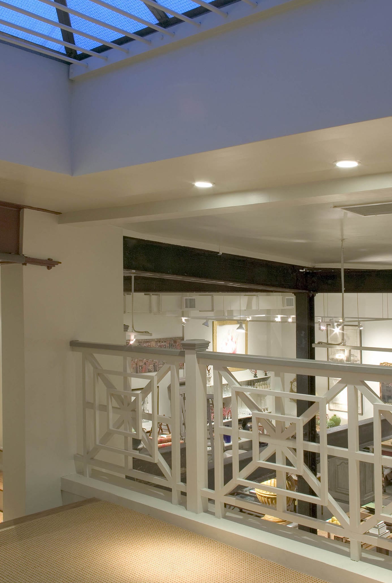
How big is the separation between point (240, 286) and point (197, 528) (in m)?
4.01

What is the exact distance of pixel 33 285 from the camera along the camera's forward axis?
404 cm

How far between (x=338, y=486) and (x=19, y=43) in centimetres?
844

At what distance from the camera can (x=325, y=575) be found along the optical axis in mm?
2732

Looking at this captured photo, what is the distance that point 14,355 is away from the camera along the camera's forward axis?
4041mm

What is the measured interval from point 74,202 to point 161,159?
137 centimetres

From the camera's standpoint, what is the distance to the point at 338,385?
9.42ft

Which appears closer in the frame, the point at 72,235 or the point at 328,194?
the point at 328,194

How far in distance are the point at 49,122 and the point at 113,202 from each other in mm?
960

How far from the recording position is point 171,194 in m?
3.56

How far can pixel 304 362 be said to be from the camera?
2930mm

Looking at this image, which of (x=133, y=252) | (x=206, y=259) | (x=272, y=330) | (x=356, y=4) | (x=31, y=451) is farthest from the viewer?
(x=272, y=330)

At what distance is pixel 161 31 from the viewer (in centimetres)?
240

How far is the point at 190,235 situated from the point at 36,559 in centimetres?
316

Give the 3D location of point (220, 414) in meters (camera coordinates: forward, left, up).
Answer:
(3.26, -0.14, -0.68)

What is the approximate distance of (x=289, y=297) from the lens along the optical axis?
12568mm

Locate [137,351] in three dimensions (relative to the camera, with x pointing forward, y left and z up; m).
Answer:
(3.73, 0.37, -0.37)

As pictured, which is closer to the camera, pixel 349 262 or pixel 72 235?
pixel 72 235

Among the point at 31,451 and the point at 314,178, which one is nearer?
the point at 314,178

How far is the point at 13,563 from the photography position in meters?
3.05

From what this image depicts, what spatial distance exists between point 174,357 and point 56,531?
1.18m

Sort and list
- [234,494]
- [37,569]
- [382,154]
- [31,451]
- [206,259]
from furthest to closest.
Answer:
[234,494]
[206,259]
[31,451]
[37,569]
[382,154]

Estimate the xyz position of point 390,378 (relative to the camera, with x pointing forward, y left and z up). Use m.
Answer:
(2.58, -0.87, -0.38)
